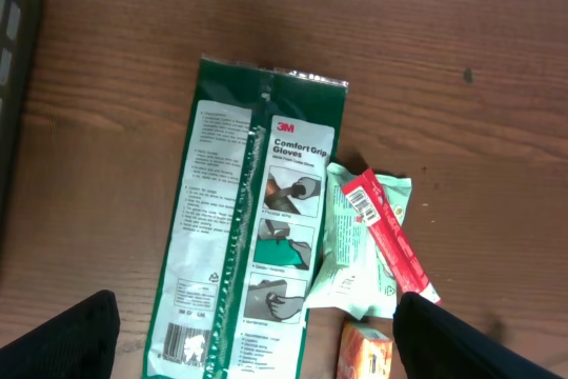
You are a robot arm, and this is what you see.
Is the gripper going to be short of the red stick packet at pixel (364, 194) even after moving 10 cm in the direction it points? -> yes
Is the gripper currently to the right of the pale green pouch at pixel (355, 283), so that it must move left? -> no
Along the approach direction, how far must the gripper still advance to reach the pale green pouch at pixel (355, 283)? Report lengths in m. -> 0.152 m.
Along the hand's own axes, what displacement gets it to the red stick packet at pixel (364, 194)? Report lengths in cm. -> 9.2 cm right, 5.6 cm down and 18.4 cm forward.
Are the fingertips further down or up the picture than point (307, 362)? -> Up.
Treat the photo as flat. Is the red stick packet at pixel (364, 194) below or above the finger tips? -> Above.
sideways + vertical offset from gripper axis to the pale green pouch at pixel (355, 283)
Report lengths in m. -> 0.085 m right and 0.123 m down.
